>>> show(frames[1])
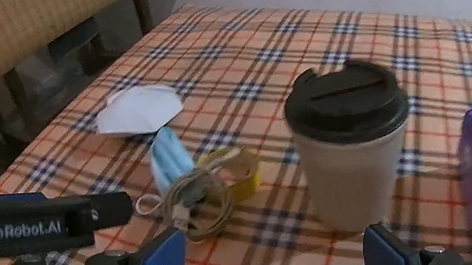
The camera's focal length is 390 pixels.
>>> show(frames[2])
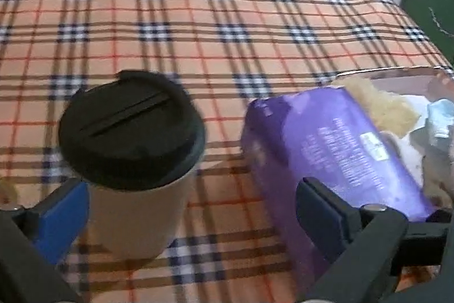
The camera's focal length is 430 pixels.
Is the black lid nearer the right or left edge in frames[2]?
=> Left
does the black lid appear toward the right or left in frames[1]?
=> Right
